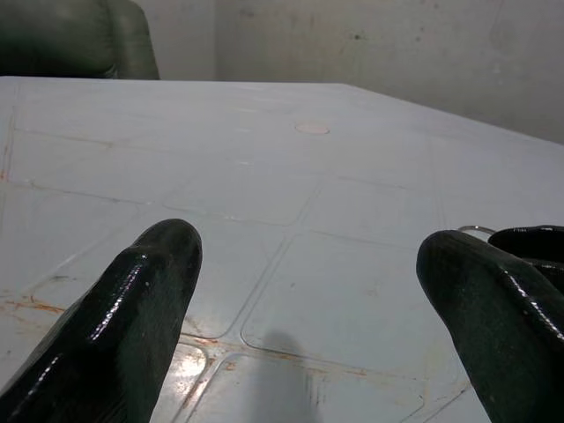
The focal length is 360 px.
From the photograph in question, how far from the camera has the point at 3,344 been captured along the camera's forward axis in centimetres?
15.7

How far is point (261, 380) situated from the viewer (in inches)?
6.06

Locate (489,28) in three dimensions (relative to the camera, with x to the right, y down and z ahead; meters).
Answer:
(0.464, -0.414, 0.822)

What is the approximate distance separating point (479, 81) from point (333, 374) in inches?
35.21

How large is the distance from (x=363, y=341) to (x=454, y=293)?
0.103 meters

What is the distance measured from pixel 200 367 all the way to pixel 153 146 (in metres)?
0.292

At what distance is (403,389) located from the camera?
157 mm

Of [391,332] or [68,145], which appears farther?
[68,145]

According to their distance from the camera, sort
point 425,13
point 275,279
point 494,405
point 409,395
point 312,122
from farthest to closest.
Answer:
point 425,13 > point 312,122 > point 275,279 > point 409,395 > point 494,405

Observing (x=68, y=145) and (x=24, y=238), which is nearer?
(x=24, y=238)

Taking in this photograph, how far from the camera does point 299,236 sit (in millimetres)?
257

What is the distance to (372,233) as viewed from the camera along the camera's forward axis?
0.889 ft

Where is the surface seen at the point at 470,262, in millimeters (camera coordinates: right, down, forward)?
(41, 12, 80)

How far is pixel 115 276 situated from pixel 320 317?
13.8 cm

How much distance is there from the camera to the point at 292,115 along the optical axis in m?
0.584

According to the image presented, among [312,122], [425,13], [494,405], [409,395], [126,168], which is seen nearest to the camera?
[494,405]

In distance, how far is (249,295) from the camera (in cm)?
19.9

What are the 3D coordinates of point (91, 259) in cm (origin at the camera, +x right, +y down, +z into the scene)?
(-11.6, 3.0, 21.3)

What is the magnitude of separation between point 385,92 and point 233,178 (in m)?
0.795

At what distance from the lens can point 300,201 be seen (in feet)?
1.011

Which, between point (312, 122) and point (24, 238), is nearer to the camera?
point (24, 238)

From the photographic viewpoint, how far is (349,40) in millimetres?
1065

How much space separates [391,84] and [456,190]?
2.309ft
